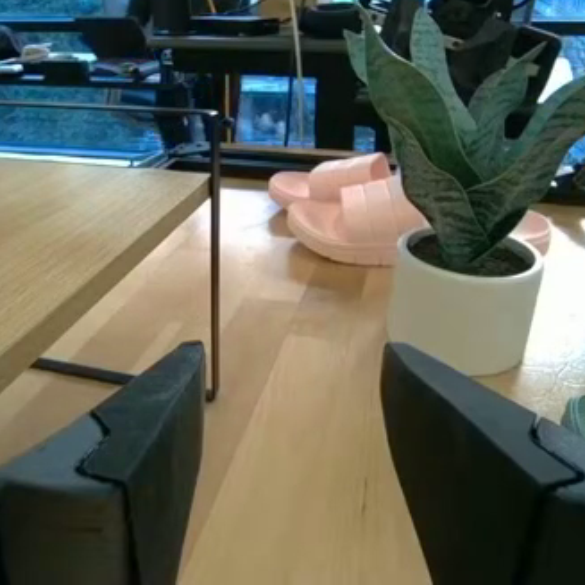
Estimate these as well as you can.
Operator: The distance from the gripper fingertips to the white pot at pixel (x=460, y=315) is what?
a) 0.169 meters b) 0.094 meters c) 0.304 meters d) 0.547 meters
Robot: c
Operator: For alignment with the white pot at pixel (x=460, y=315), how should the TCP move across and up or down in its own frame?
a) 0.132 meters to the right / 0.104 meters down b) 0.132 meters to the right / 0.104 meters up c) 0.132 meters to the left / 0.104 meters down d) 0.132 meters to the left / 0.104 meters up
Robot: a
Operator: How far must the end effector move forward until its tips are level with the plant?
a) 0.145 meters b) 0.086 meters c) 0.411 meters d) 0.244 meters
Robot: d
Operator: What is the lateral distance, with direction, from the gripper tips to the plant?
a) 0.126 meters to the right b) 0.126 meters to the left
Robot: a
